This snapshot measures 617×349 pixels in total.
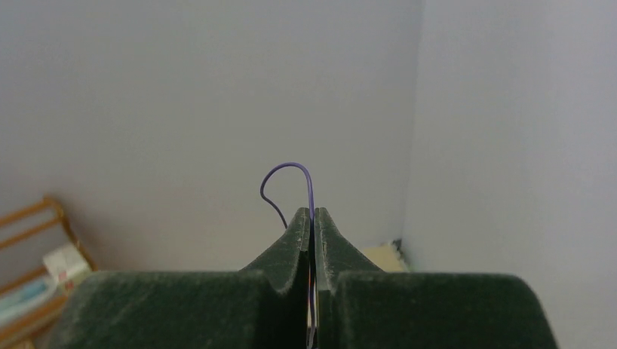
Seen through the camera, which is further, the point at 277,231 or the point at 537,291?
the point at 277,231

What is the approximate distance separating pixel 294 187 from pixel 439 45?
41.5 cm

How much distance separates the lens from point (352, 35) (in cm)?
61.5

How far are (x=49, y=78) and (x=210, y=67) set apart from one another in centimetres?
27.2

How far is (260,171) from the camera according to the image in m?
0.730

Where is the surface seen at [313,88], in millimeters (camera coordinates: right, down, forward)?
(10, -171, 656)

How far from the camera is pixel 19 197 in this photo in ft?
2.194

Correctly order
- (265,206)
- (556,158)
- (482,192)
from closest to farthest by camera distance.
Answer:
1. (556,158)
2. (482,192)
3. (265,206)

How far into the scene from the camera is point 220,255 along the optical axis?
2.729ft

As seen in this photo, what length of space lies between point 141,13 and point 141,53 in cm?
6.4

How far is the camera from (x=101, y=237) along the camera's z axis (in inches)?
29.41

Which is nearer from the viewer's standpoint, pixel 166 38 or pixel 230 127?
pixel 166 38

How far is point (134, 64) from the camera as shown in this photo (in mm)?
580

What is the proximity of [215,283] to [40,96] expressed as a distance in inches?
28.82

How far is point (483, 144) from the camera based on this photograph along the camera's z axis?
0.492m

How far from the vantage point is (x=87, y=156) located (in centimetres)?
64.9

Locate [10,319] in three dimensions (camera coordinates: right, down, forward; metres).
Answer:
(-0.530, 0.258, 0.586)

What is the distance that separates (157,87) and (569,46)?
61.3cm

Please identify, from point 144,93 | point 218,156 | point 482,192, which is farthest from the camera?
point 218,156

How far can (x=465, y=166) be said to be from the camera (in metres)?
0.545

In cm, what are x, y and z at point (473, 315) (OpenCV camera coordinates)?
(1.6, 1.4, 3.1)

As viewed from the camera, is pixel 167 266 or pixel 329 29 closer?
pixel 329 29

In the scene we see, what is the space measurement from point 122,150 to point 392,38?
0.573m
